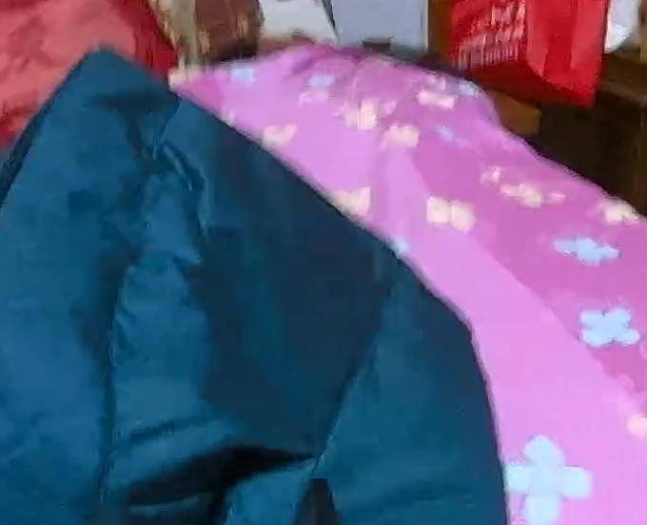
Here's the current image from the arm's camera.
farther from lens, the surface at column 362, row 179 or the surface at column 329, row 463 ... the surface at column 362, row 179
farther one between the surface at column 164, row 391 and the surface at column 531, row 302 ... the surface at column 531, row 302
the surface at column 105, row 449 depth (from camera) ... 10 cm
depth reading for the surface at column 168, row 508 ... 11 cm
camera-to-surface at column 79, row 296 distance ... 12 cm
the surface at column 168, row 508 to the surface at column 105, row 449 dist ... 2 cm
